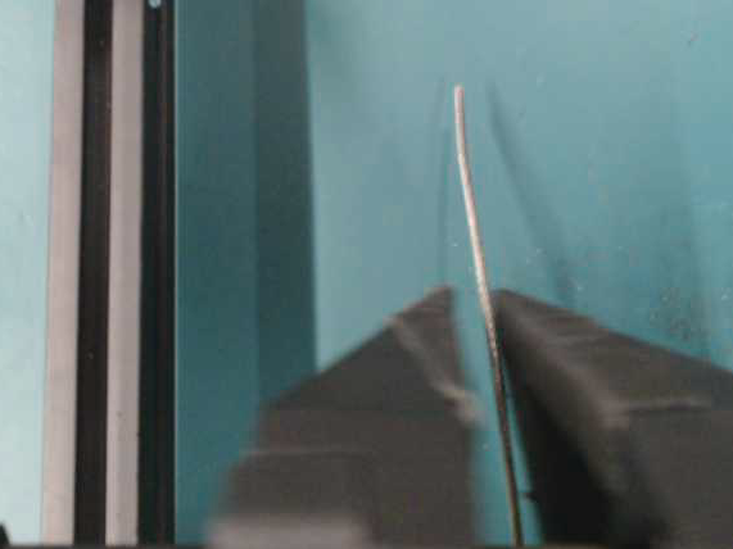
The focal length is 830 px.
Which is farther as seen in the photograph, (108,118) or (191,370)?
(191,370)

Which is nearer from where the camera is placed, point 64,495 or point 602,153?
point 64,495

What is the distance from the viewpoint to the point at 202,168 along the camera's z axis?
206 millimetres

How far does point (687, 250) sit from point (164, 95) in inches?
4.80

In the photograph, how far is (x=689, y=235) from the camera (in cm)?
19.0

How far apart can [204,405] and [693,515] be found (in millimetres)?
142

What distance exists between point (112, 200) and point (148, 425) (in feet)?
0.15

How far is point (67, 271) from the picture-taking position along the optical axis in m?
0.17

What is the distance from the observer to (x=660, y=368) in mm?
99

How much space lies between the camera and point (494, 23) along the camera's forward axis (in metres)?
0.20

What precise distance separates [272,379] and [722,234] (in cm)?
10.9

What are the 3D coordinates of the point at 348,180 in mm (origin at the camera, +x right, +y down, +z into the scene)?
(-4, -23, 202)

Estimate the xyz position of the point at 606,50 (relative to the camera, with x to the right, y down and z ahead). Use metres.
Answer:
(0.058, -0.054, 0.199)

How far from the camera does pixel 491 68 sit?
0.664 feet

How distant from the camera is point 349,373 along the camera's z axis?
0.326ft

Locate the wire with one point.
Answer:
(473,214)

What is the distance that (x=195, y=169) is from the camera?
0.21 metres
